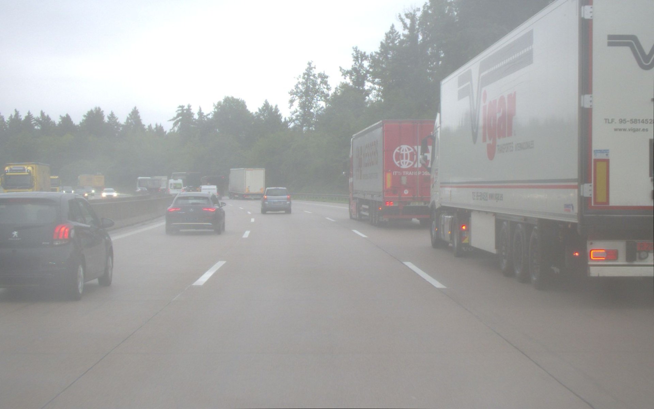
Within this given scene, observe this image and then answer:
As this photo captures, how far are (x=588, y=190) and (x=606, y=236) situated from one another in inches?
22.7

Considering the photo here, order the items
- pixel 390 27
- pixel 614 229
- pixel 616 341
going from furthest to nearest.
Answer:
pixel 390 27 → pixel 614 229 → pixel 616 341

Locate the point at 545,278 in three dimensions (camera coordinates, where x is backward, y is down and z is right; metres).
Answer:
(-13.55, 0.90, 2.56)

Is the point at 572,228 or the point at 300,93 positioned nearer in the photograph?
the point at 572,228

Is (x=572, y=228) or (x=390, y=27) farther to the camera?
(x=390, y=27)

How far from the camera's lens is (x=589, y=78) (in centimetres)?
1351

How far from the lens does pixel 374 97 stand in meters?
41.2

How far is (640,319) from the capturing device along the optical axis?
528 inches

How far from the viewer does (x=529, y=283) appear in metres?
13.6

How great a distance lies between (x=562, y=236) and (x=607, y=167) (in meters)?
0.93

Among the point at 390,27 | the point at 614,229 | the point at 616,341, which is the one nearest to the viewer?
the point at 616,341

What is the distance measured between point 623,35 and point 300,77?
28278 millimetres

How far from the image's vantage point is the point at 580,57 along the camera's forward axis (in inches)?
530

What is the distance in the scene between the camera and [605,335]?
1346 cm

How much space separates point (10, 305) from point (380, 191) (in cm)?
3402

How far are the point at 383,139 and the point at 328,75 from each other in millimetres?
2958

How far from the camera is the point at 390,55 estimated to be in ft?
135

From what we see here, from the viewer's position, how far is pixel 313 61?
41.1 metres

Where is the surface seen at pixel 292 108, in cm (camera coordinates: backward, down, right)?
(-4132, -322, -113)

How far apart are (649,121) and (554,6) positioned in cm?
170

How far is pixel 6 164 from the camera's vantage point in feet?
44.8

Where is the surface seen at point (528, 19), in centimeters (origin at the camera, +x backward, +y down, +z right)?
(-1346, -207, 235)

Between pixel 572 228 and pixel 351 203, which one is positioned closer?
pixel 572 228
